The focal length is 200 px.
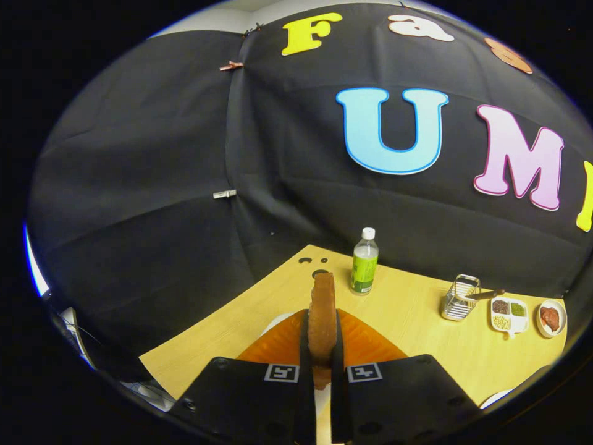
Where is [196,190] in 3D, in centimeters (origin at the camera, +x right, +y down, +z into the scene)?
(-40.2, -14.9, 72.8)

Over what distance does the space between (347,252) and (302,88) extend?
74.7 cm

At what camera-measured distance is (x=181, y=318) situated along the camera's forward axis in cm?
68.5

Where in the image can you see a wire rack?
(459, 298)

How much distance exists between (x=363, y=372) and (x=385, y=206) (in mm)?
613

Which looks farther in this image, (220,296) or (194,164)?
(220,296)

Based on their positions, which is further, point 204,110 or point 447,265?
point 204,110

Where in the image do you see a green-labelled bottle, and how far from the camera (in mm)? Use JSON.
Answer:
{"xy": [364, 262], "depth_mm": 471}

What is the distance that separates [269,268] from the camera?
100.6 centimetres

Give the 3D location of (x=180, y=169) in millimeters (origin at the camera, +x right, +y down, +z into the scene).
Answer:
(-449, -230, 655)

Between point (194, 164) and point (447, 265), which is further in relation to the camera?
point (194, 164)

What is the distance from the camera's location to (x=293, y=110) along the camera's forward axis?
65.2 centimetres

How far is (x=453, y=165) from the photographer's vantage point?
0.418 metres

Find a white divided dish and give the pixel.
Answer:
(509, 314)

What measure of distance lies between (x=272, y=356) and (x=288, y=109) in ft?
2.678

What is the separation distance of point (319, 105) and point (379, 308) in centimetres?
74.8

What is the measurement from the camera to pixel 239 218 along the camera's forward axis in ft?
3.009

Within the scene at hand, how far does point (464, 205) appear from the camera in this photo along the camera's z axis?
436 millimetres

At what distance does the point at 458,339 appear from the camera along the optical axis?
0.915 ft

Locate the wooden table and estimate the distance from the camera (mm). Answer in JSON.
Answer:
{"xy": [417, 334], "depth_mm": 341}

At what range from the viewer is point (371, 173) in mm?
586
